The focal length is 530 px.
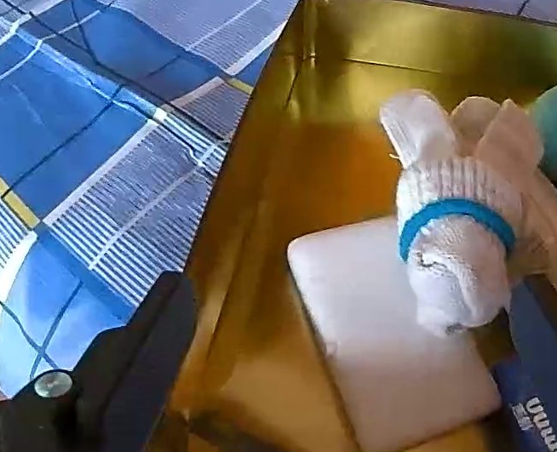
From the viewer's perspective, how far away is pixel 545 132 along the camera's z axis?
241mm

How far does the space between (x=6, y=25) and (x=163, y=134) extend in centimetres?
20.0

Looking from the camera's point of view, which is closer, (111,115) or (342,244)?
(342,244)

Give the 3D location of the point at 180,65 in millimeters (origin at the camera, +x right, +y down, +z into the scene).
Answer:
(-65, -101, 324)

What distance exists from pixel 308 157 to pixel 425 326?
0.124 m

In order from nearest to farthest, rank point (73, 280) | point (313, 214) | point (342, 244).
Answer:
1. point (342, 244)
2. point (73, 280)
3. point (313, 214)

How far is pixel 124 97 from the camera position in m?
0.303

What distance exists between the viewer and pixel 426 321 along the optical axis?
7.45 inches

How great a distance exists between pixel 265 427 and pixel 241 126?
0.420 feet

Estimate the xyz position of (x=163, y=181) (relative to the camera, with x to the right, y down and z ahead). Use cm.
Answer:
(-6.0, -2.2, 26.9)

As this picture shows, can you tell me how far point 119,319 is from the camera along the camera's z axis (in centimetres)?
22.9

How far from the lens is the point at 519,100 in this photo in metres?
0.305

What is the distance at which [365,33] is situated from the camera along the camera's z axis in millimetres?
307

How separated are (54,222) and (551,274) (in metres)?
0.236

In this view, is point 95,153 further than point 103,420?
Yes

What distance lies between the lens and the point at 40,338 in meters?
0.237

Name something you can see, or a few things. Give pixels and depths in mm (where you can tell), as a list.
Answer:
- blue plaid sheet (84, 21): 355 mm
- gold tray (272, 157): 278 mm
- blue band (451, 207)

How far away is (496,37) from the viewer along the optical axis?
288 mm
